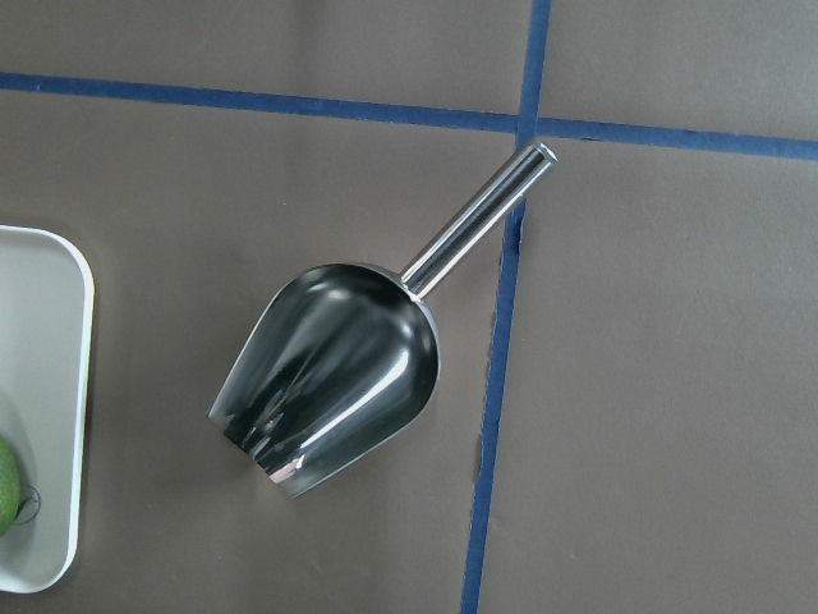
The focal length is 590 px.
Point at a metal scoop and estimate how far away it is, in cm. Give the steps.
Location: (336, 367)
Opposite edges: (248, 453), (550, 151)
Apparent size = √((550 - 248)² + (453 - 151)²) = 427 px
True size ≈ 23.5 cm
Depth = focal length · true size / apparent size = 590 · 23.5 / 427 = 32.5 cm
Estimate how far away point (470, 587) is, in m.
0.355
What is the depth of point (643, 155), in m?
0.327
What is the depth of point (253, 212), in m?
0.346
